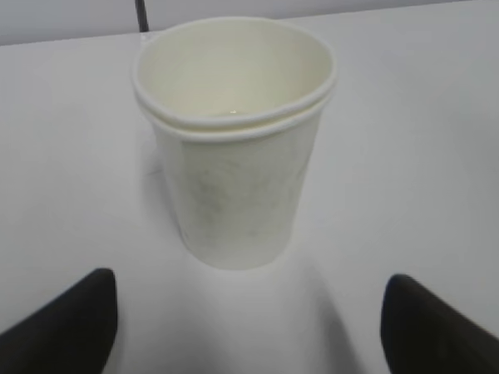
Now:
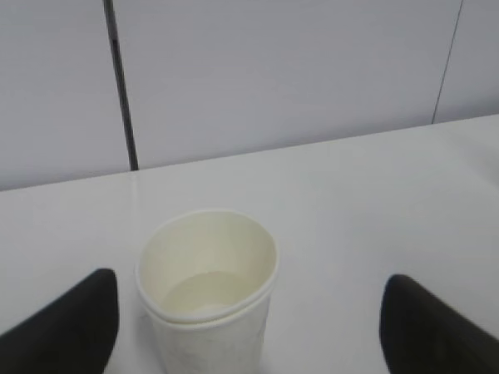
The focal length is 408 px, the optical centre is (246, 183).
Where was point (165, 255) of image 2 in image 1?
[175, 71]
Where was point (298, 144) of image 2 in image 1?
[340, 10]
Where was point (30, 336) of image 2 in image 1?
on the gripper
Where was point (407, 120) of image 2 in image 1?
out of view
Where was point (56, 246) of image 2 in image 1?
[50, 100]
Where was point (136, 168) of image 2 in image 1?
[146, 28]
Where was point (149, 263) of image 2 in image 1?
[152, 73]
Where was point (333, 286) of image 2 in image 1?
[385, 150]
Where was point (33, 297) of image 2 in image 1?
[22, 149]
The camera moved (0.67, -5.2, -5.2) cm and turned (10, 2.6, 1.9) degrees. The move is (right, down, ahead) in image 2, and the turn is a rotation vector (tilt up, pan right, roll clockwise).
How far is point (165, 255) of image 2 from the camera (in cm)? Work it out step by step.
Match in image 1: (175, 71)
Lens distortion: small
Corrected for the turn = (175, 71) rotated by (-10, -2.6, -1.9) degrees = (156, 147)
Shift in y = 147 − 255 = -108 px
Pixels from centre = 147 − 183 = -36 px
Depth = (focal length × move down − pixels from centre × move ahead) ÷ shift = (408 × (-5.2) − (-36) × (-5.2)) ÷ (-108) = (-2121.6 − 187.2) ÷ (-108) = -2308.8 ÷ (-108) = 21.4 cm
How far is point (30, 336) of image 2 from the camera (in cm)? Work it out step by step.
Match in image 1: it moves with the camera, so can't triangulate
Estimated depth ≈ 7.7 cm
